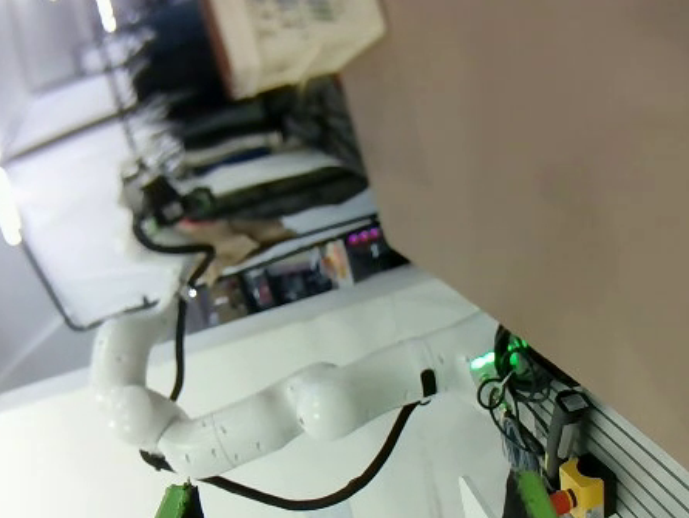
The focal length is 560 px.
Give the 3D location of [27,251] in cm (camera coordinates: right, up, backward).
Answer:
(-121.6, 5.2, -196.7)

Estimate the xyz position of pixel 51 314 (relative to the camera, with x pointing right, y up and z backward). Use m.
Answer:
(-1.154, -0.200, -2.045)

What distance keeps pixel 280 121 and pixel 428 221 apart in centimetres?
96.4

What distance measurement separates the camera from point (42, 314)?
80.31 inches

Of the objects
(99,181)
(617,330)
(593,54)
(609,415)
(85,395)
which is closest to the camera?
(593,54)

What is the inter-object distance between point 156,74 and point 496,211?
1.365m

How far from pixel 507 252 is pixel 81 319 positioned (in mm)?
1914

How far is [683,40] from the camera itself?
22.4 cm

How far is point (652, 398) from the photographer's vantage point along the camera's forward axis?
335mm

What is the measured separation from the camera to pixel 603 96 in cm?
30.7

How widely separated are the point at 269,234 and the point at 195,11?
0.716 m

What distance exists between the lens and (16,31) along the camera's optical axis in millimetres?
2037

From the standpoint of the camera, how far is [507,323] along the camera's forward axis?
584mm

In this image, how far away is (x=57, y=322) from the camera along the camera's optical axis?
2.055 metres

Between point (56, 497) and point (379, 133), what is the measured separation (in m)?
1.612

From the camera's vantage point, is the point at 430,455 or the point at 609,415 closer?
the point at 609,415

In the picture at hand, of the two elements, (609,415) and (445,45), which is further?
(609,415)

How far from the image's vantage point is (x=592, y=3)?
0.284 metres

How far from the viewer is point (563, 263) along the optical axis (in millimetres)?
425

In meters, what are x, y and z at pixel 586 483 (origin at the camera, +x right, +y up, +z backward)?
(0.329, -0.295, -0.681)

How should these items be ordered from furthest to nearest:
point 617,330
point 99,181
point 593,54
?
point 99,181, point 617,330, point 593,54

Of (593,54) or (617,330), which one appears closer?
(593,54)

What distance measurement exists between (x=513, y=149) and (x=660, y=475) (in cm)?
42.4
